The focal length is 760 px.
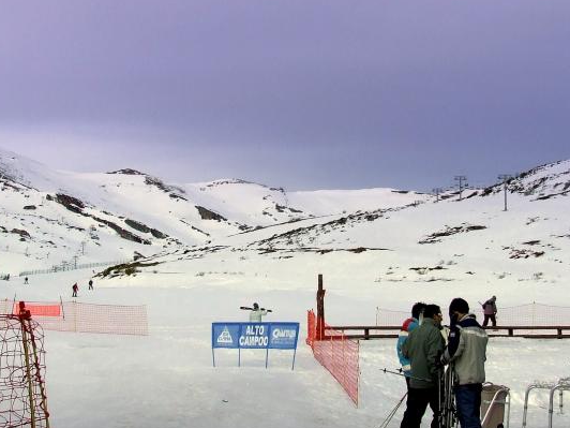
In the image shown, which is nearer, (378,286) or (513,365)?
(513,365)

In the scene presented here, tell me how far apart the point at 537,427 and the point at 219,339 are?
8617 mm

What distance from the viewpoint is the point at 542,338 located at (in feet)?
87.2

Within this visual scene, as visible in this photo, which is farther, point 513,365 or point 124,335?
point 124,335

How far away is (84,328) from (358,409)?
19626 millimetres

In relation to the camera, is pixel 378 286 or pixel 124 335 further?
pixel 378 286

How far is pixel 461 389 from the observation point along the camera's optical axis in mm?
9458

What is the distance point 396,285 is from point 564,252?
86.6 feet

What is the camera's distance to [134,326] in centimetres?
3491

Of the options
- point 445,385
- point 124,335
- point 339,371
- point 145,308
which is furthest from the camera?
point 145,308

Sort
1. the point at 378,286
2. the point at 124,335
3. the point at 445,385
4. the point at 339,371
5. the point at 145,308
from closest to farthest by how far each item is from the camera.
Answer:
the point at 445,385 → the point at 339,371 → the point at 124,335 → the point at 145,308 → the point at 378,286

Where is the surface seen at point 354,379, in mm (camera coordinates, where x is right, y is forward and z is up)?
(1681, 18133, -4014)

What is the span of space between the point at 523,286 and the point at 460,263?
19652 millimetres

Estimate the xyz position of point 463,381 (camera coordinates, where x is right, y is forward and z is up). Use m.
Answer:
(2.28, 9.44, -2.13)

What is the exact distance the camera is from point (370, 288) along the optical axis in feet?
197

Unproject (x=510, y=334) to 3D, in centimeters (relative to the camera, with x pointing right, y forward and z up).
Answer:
(815, 2673, -434)

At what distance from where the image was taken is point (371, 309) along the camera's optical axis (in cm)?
4604

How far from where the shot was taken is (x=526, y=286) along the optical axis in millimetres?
54900

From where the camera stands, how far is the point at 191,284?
6787 cm

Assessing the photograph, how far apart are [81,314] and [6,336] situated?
52.8ft

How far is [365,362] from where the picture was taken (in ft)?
70.9

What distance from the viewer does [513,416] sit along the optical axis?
1661cm

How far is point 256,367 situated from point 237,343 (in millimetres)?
922
